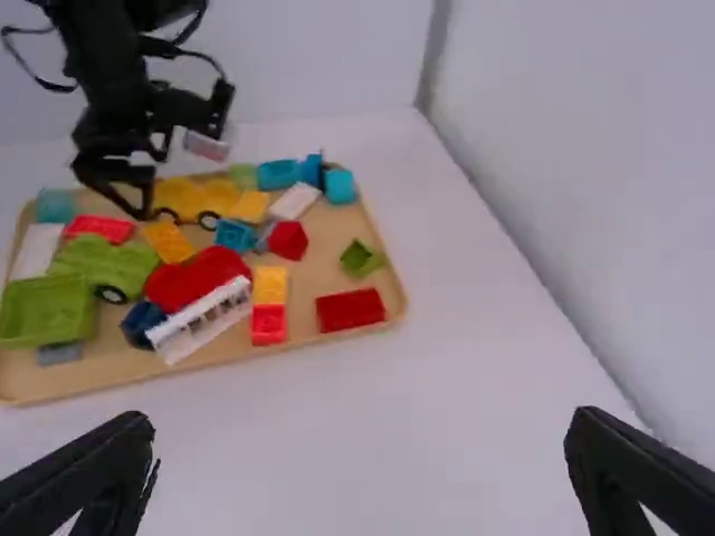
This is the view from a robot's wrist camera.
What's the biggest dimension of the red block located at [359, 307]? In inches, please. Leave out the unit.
2.5

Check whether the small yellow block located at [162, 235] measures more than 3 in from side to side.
No.

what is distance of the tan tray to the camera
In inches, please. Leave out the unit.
15.1

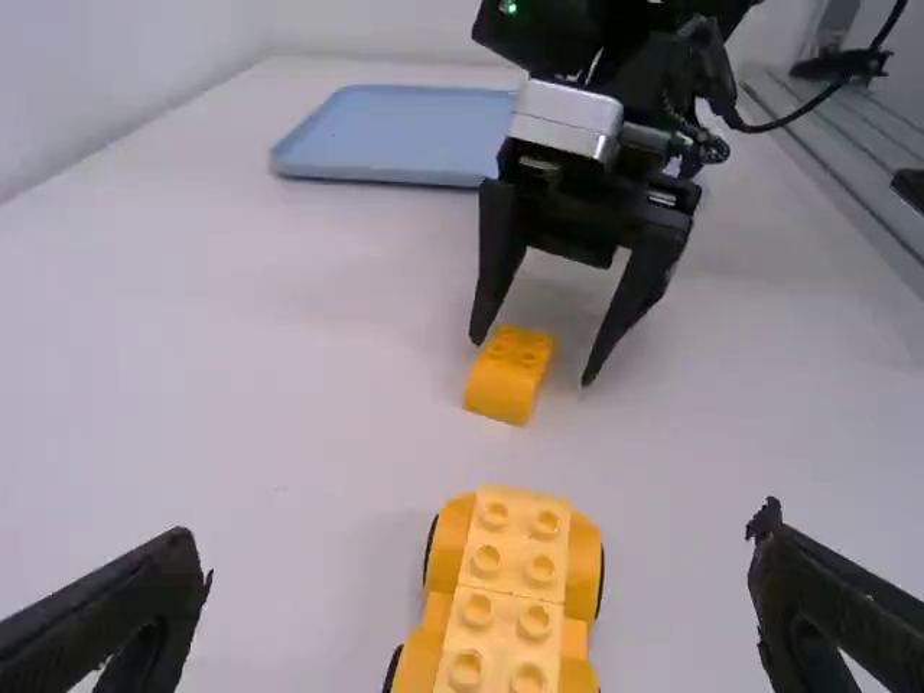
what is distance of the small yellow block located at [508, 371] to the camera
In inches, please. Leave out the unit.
10.5

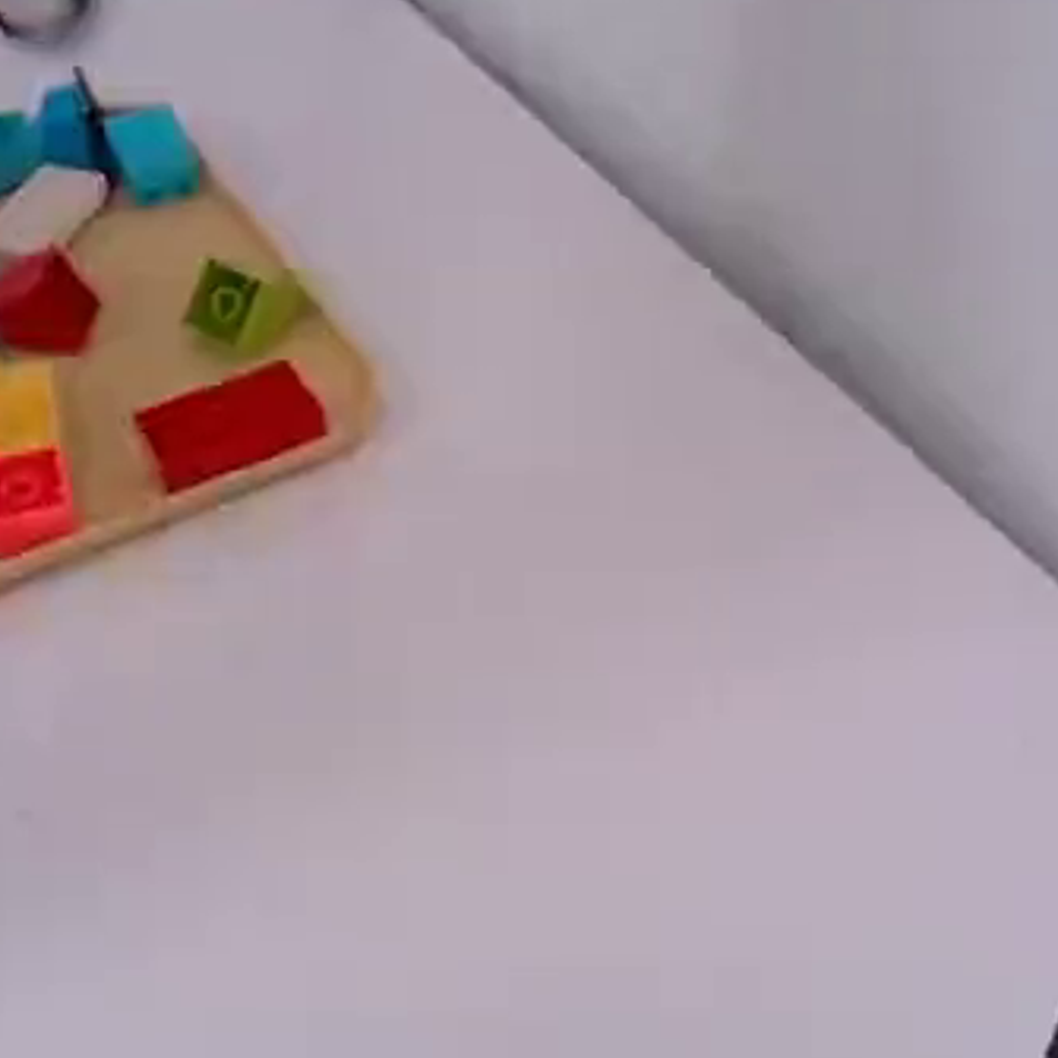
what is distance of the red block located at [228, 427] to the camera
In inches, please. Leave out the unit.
18.0

